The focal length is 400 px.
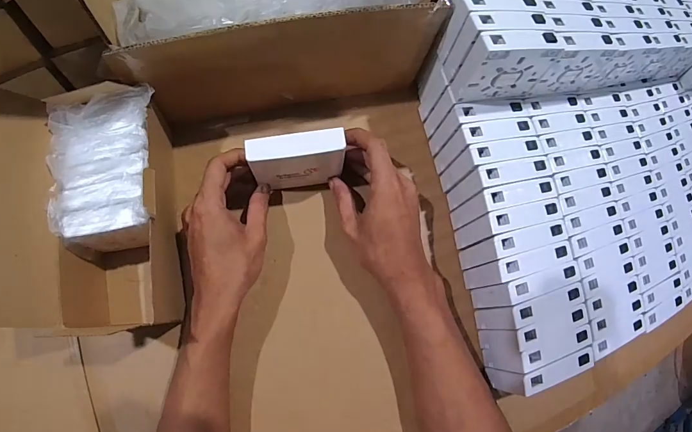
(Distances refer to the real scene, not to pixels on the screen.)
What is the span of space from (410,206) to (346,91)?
5.90 inches

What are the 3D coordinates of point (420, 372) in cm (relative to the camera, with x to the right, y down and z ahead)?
(7.0, 14.1, 33.3)

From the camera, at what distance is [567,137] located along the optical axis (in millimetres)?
366

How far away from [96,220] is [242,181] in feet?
0.50

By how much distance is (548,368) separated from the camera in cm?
30.4

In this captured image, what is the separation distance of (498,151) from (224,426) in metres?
0.35

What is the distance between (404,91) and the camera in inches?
17.22

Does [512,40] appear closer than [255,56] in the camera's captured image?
Yes

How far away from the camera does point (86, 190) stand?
275 millimetres

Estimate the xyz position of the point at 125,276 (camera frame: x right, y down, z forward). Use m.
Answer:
(-0.220, 0.064, 0.348)

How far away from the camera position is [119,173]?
0.28 metres

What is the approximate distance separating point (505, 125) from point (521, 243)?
0.12 m

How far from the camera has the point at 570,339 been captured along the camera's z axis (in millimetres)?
313

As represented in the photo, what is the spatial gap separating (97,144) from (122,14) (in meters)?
0.11

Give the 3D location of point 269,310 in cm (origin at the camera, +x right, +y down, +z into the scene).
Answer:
(-7.3, 9.2, 37.0)

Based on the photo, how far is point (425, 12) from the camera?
30.4cm

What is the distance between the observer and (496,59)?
0.948ft

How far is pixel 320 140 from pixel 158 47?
0.508 ft

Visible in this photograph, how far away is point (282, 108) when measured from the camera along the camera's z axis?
407mm
